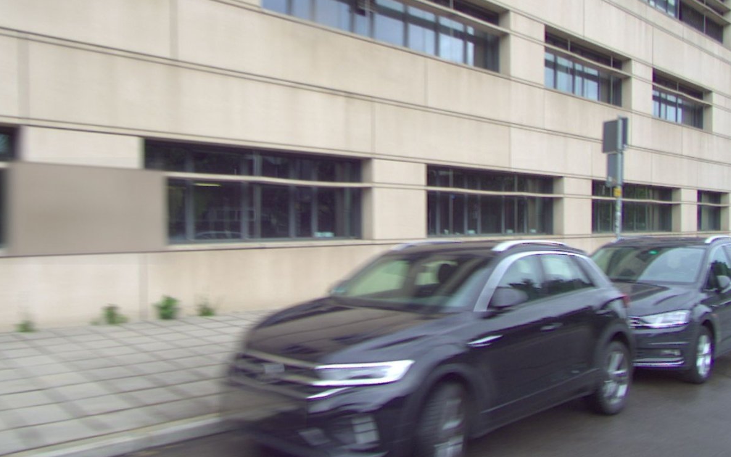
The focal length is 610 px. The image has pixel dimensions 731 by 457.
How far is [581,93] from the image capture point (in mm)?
19929

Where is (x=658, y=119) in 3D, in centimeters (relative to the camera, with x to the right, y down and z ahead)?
(1067, -385, 2428)

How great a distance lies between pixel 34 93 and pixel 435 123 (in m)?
9.14

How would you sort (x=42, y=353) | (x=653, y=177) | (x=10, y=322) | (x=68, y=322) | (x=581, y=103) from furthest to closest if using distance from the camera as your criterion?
(x=653, y=177)
(x=581, y=103)
(x=68, y=322)
(x=10, y=322)
(x=42, y=353)

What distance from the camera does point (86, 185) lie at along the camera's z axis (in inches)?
346

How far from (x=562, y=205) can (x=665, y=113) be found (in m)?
8.86

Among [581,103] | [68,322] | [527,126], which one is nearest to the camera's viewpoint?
[68,322]

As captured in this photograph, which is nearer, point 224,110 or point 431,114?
point 224,110

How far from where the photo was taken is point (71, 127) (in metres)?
8.63

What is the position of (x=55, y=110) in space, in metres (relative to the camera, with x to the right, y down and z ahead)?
(-4.51, -1.67, 8.46)

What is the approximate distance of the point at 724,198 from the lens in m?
31.0

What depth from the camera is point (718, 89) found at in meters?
28.9

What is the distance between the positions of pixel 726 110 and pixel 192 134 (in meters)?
27.4

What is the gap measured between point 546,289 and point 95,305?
6.72 meters

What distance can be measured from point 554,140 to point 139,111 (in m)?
13.0

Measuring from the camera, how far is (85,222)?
880cm

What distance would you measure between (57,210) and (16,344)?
2.00 metres

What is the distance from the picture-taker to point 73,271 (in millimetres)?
8660

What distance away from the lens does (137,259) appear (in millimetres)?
9413

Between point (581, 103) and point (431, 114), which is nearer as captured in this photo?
point (431, 114)

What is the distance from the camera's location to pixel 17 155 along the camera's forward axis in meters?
8.49

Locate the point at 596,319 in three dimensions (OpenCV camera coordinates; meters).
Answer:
(1.91, 0.74, 5.43)

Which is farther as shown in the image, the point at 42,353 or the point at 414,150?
the point at 414,150
